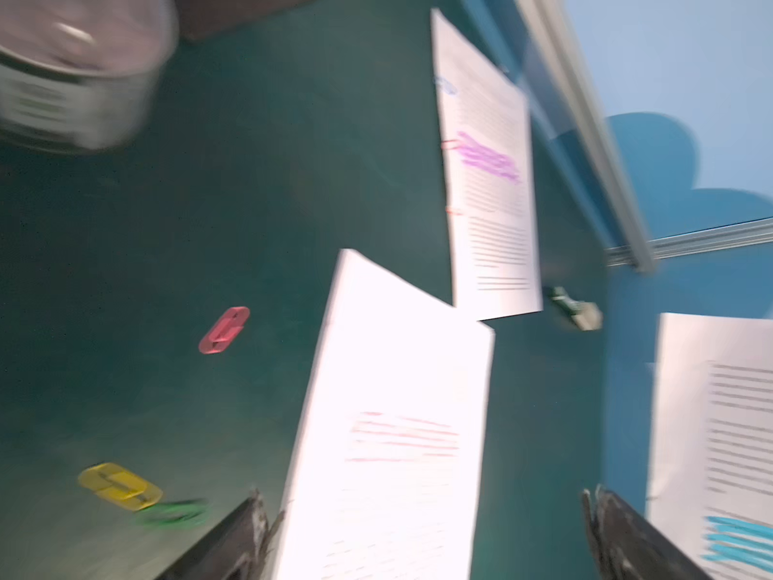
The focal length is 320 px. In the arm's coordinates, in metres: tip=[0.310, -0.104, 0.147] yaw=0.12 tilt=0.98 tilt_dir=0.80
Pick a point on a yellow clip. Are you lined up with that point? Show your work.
Yellow clip: at (107, 480)
Where the gripper would land, going straight down: (247, 426)
Error right in the image ≈ -0.058 m
Error up in the image ≈ -0.011 m
Image right, in the arm's axes = (cos(yaw), sin(yaw)) = (cos(0.12), sin(0.12)) = (0.993, 0.120)
Image up, in the arm's axes = (-sin(yaw), cos(yaw)) = (-0.120, 0.993)
Move = error right · image right + error up · image up = -0.058 · (0.993, 0.120) + (-0.011) · (-0.120, 0.993) = (-0.056, -0.018) m
Goal = tip + move = (0.310, -0.104) + (-0.056, -0.018) = (0.254, -0.122) m
Distance to move = √((-0.056)² + (-0.018)²) = 0.059 m
Lined up (within 0.02 m)? 0.059 ≥ 0.02, so no
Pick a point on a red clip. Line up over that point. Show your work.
Red clip: at (229, 325)
Where the gripper would land, going straight down: (247, 426)
Error right in the image ≈ -0.012 m
Error up in the image ≈ 0.054 m
Image right, in the arm's axes = (cos(yaw), sin(yaw)) = (cos(0.12), sin(0.12)) = (0.993, 0.120)
Image up, in the arm's axes = (-sin(yaw), cos(yaw)) = (-0.120, 0.993)
Move = error right · image right + error up · image up = -0.012 · (0.993, 0.120) + 0.054 · (-0.120, 0.993) = (-0.018, 0.052) m
Goal = tip + move = (0.310, -0.104) + (-0.018, 0.052) = (0.292, -0.052) m
Distance to move = √((-0.018)² + 0.052²) = 0.055 m
Lined up before the move (within 0.02 m)? 0.055 ≥ 0.02, so no
